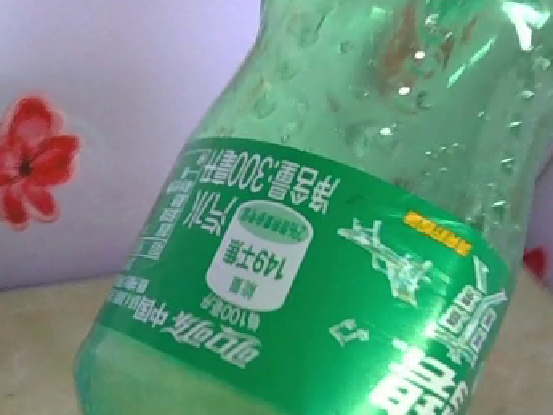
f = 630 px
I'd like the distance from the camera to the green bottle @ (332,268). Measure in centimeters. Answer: 7.7 centimeters
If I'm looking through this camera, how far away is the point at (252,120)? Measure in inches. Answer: 3.5 inches
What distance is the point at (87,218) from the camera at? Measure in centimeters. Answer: 51.7 centimeters
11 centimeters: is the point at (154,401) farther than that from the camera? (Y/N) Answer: N
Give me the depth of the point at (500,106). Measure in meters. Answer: 0.096 meters
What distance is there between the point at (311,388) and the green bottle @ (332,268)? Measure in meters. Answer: 0.015 meters
